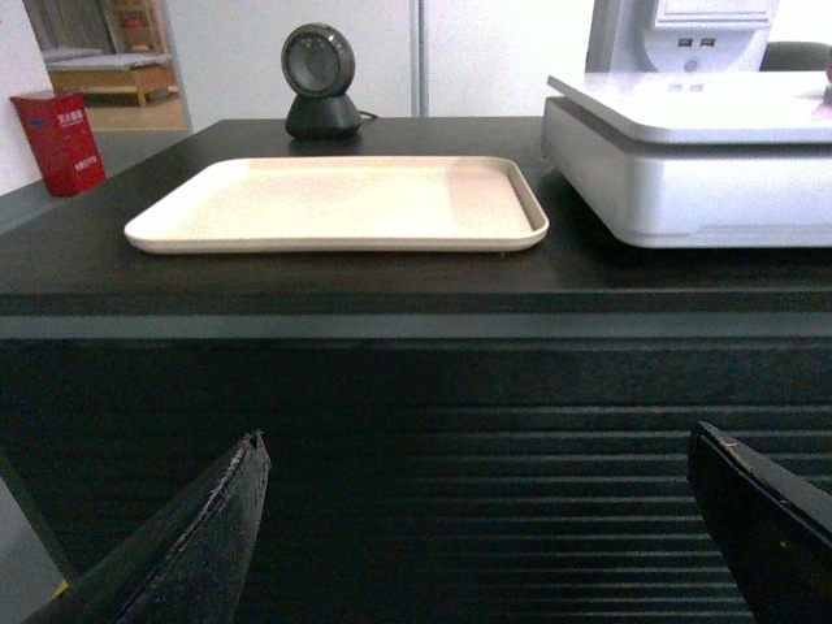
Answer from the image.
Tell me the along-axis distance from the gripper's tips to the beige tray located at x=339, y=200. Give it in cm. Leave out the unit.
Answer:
38.5
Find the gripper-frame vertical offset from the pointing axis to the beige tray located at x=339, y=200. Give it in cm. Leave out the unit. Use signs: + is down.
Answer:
7.4
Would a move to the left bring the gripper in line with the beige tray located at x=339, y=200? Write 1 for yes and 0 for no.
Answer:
1
